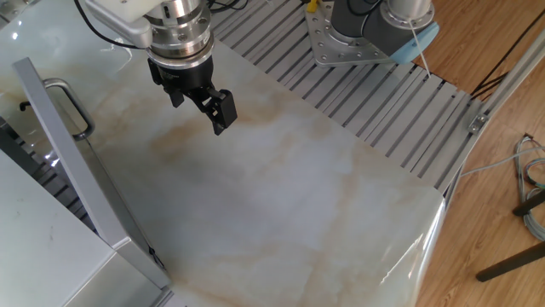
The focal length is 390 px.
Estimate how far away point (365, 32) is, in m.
0.927
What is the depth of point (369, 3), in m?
0.897
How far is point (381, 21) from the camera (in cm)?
86.4
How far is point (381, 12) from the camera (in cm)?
85.3
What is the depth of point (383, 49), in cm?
91.5
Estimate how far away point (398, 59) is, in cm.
89.1
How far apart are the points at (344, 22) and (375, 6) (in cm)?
9.7
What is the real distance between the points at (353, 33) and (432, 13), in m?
0.203
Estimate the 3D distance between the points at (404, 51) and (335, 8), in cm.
21.2
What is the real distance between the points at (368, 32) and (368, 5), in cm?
6.0
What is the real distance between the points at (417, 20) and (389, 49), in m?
0.094
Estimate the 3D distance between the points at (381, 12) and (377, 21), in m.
0.031
